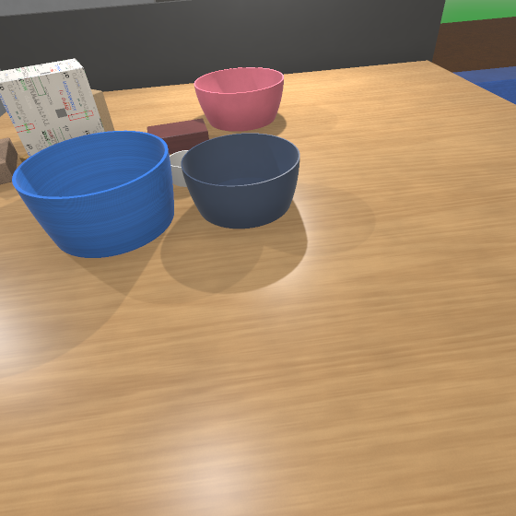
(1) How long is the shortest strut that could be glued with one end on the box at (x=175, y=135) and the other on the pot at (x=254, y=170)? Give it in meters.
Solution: 0.11 m
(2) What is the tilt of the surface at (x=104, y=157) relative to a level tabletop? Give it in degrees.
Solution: 84°
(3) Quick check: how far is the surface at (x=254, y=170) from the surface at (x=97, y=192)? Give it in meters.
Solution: 0.21 m
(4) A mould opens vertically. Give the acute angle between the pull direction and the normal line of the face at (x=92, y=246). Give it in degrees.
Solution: 81°
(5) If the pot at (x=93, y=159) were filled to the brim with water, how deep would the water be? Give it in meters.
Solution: 0.08 m
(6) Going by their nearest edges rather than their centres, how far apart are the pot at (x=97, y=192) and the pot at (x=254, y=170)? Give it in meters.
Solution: 0.01 m
